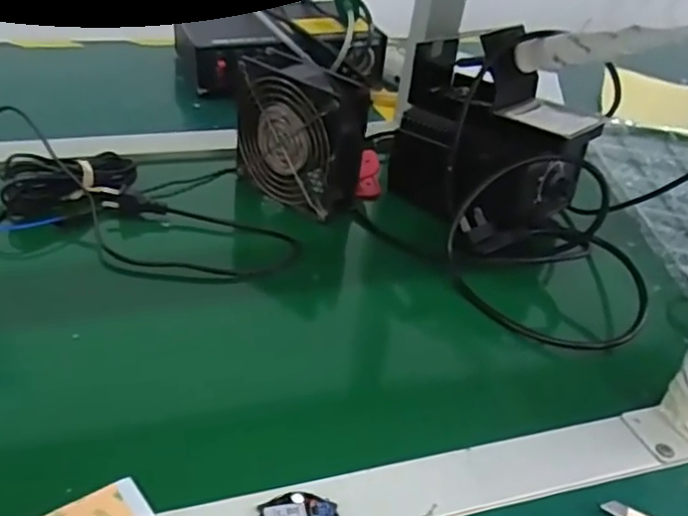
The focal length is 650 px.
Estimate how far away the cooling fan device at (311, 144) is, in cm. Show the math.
Edges: (303, 60), (304, 211)
Actual size ~ 13.9 cm
Size in pixels = sqrt((304 - 303)**2 + (211 - 60)**2) = 151 px
Depth = focal length * actual size / size in pixels = 650 * 13.9 / 151 = 59.8 cm
